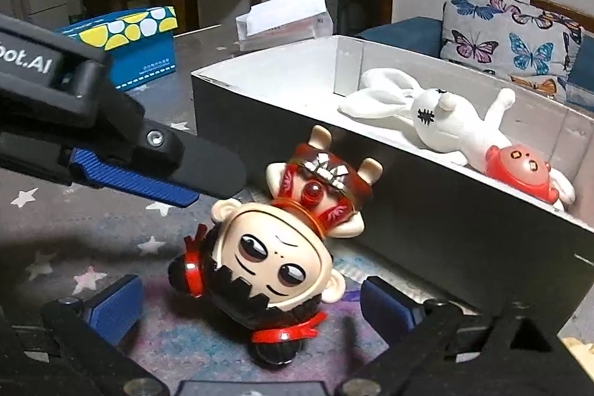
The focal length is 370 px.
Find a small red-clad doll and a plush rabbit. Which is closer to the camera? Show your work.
Small red-clad doll: pixel (264, 264), depth ≈ 13.5 cm
Plush rabbit: pixel (444, 119), depth ≈ 24.9 cm
Compare the depths: 13.5 < 24.9
Closer: small red-clad doll
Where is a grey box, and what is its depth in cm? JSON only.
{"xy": [489, 244], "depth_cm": 13.7}
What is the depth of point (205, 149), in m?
0.121
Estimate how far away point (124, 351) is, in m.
0.153
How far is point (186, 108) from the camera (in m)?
0.373
